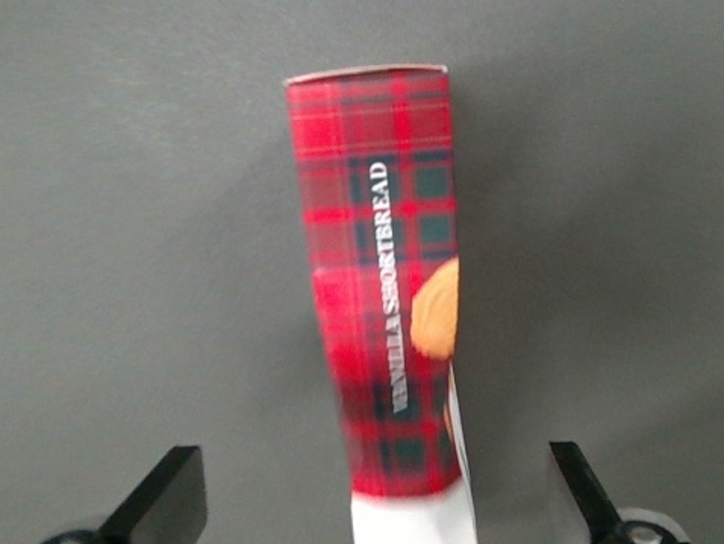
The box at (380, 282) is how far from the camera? 16.0cm
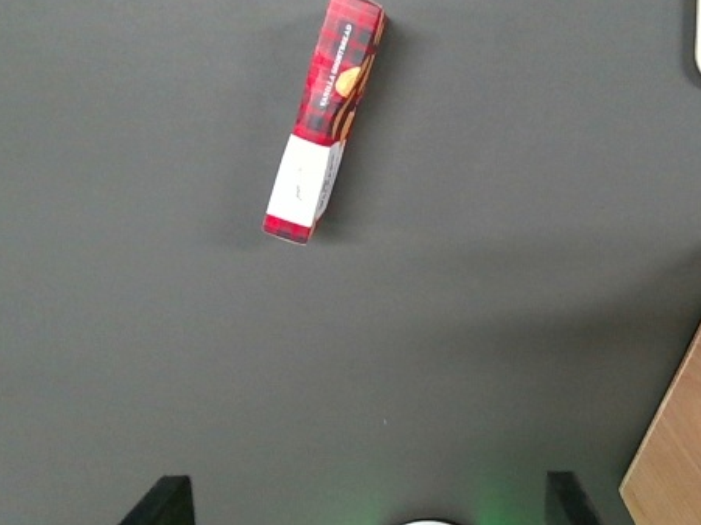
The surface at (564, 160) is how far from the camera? 59.7cm
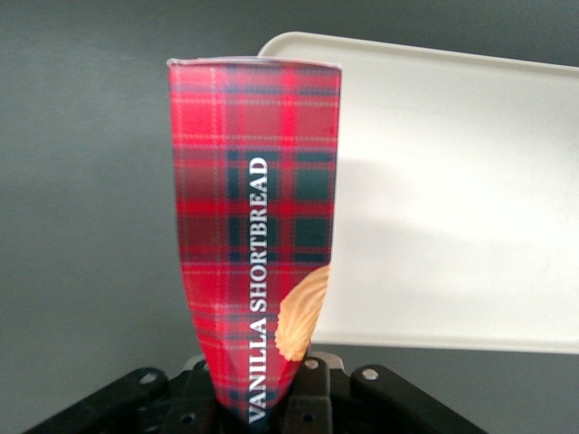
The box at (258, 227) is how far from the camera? 9.2cm
